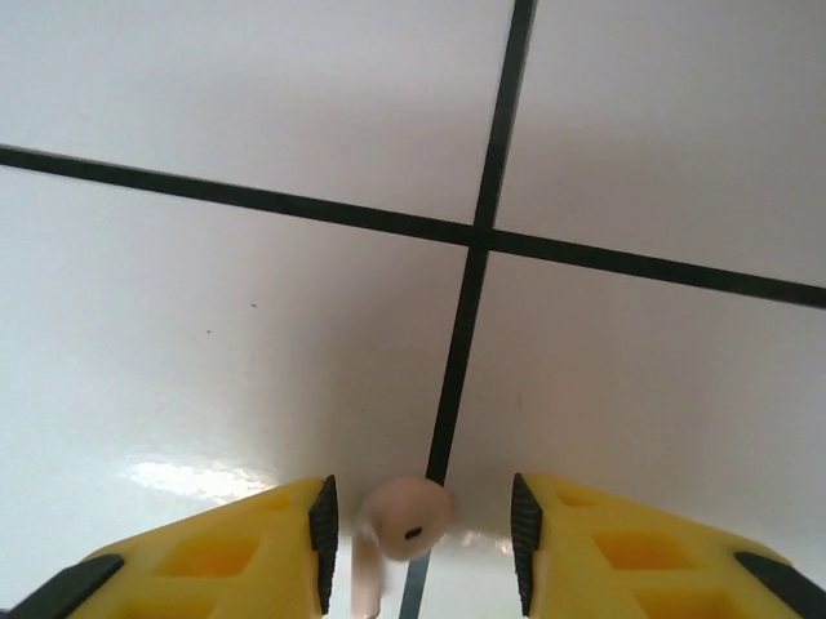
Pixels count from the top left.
(1) If you stuck a marker halfway between the pink bud at (403, 519) and the white tile at (258, 321), which side of the marker would the pink bud at (403, 519) be on, left or right?
(A) right
(B) left
Solution: (A) right
(2) If the arm must grab whichever item is horizontally nearer the left edge of the image, which does it take, the pink bud at (403, 519) or the white tile at (258, 321)?
(A) the pink bud
(B) the white tile
Solution: (B) the white tile
